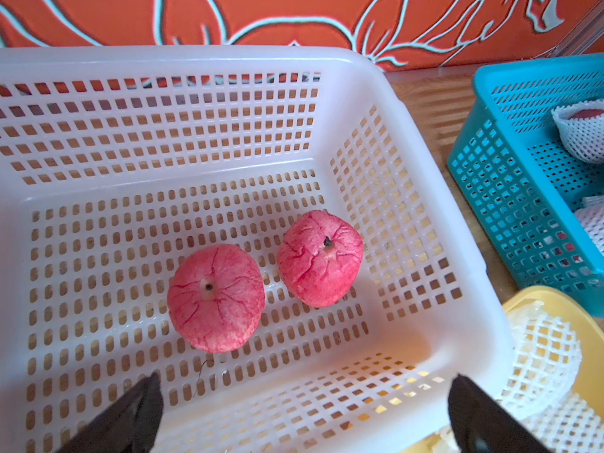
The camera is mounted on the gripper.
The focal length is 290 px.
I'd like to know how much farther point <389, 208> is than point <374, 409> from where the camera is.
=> 8.7 cm
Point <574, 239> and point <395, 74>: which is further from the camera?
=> point <395, 74>
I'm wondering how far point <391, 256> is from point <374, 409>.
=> 12.1 cm
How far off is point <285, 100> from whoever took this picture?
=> 26.2 cm
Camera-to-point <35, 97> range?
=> 19.5 cm
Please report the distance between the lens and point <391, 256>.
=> 24.9 cm
